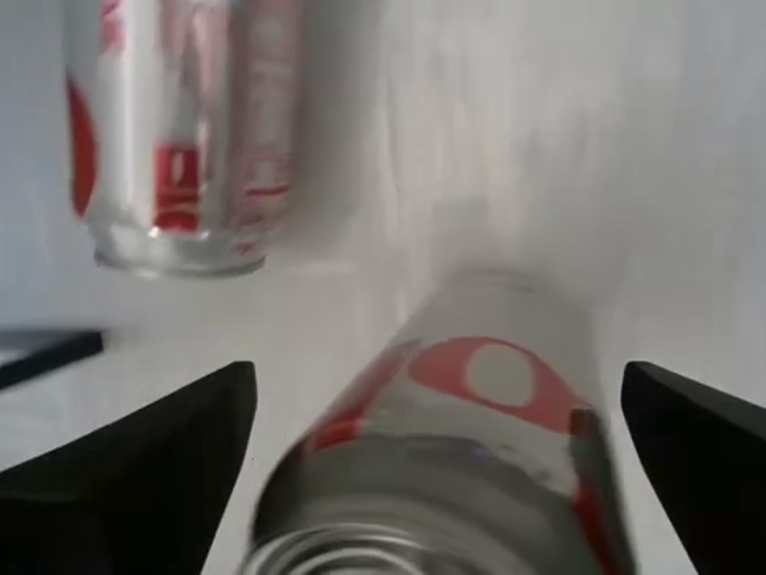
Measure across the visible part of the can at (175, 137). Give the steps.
Real size: about 5.6 cm
Edges: (72, 137), (291, 137)
Size in the image = 291 - 72 = 219 px
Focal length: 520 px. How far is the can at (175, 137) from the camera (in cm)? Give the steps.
Distance = focal length * real size / size in the image = 520 * 5.6 / 219 = 13.3 cm
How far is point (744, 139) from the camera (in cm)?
14.4
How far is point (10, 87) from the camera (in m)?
0.223
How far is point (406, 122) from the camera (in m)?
0.173
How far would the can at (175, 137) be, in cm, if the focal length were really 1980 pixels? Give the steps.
Distance = focal length * real size / size in the image = 1980 * 5.6 / 219 = 50.6 cm
